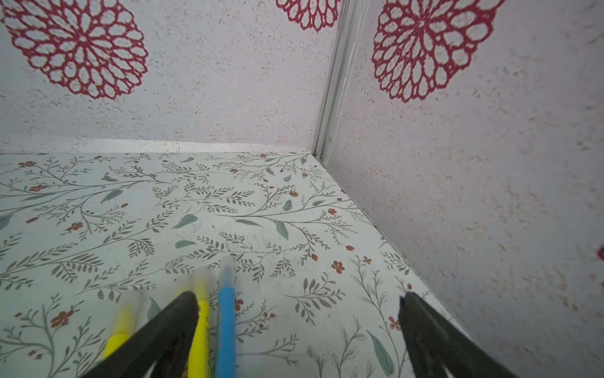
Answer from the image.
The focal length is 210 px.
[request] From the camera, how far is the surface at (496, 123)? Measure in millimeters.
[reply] 247 mm
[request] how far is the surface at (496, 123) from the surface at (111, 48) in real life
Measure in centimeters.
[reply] 58.1 cm
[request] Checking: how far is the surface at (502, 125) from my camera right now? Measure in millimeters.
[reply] 242 mm
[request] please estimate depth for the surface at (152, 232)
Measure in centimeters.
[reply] 26.3 cm
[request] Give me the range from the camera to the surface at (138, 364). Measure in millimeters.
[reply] 62 mm
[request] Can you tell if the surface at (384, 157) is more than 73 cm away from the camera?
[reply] no
